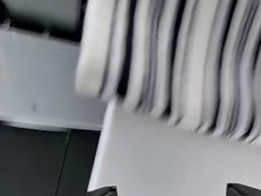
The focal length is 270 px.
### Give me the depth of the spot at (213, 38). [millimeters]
107 mm

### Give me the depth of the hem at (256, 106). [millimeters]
108 mm

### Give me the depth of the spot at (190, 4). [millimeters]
105 mm

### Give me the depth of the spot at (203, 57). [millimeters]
106 mm

